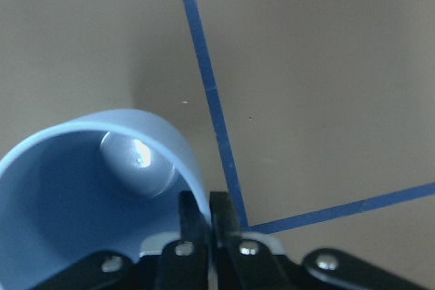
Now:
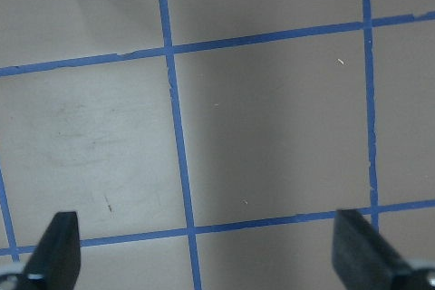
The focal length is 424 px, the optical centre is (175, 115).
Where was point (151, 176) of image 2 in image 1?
out of view
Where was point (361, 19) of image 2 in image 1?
out of view
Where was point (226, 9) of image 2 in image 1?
[321, 166]
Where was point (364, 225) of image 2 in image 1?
on the gripper
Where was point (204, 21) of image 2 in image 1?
[290, 186]
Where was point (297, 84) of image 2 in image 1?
[434, 260]
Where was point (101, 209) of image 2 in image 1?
out of view
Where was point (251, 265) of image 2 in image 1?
out of view
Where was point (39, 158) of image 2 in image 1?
out of view
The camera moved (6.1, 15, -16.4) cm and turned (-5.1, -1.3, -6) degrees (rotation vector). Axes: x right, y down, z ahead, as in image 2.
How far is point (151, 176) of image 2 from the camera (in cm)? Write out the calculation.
Match in image 1: out of view, so can't triangulate
Depth by eye ≈ 54.5 cm
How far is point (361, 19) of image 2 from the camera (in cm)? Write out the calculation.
Match in image 1: out of view, so can't triangulate
Depth by eye ≈ 50.4 cm
